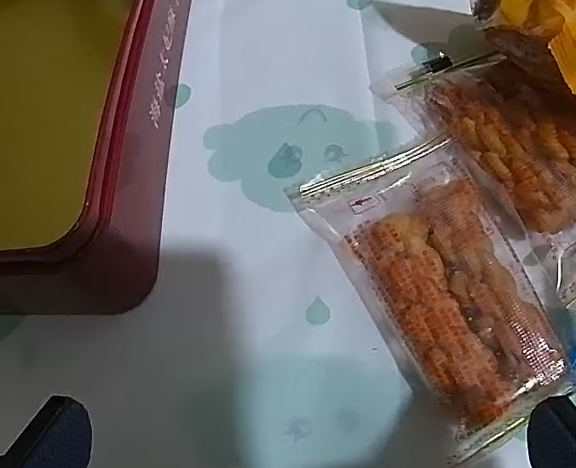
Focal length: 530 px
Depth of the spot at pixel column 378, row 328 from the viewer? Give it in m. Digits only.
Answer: 0.157
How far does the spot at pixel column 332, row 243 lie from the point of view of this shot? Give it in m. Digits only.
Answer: 0.169
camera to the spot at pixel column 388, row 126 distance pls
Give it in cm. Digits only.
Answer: 18.6
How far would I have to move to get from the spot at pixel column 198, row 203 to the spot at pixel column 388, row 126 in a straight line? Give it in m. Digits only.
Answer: 0.074
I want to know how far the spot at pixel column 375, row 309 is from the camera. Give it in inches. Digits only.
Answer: 6.3
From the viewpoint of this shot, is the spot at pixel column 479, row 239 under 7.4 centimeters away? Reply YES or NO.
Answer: NO
